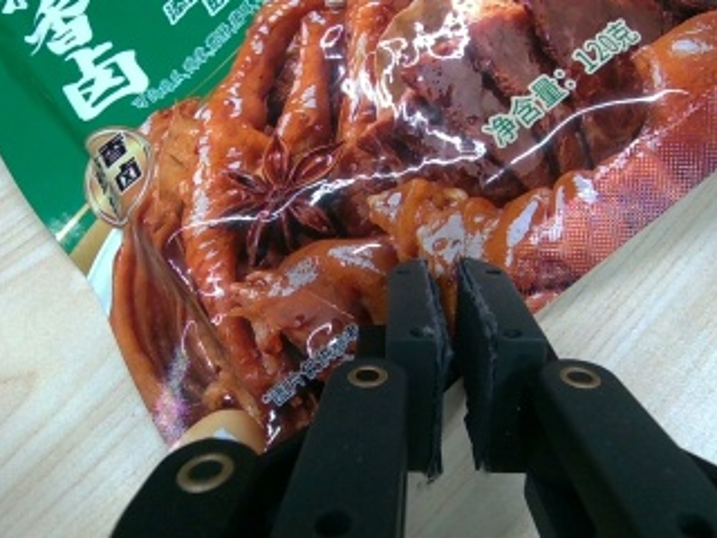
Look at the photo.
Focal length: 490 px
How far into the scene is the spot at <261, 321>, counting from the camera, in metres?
0.110

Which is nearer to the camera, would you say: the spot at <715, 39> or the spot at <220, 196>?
spot at <715, 39>

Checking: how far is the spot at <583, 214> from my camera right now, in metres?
0.082

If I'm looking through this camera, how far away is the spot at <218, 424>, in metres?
0.099

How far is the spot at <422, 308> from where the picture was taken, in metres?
0.079

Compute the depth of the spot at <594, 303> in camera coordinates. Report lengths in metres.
0.112

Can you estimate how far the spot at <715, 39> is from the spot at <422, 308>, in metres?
0.070

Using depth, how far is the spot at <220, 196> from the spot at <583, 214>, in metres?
0.080

